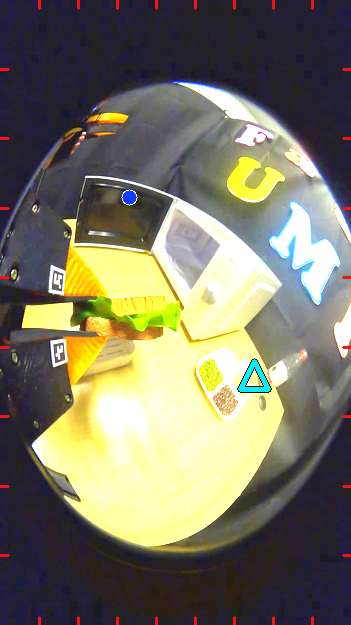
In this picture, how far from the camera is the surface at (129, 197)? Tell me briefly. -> Close to 357 mm.
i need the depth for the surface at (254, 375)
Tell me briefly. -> 392 mm from the camera.
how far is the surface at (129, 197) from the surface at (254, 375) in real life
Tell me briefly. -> approx 694 mm
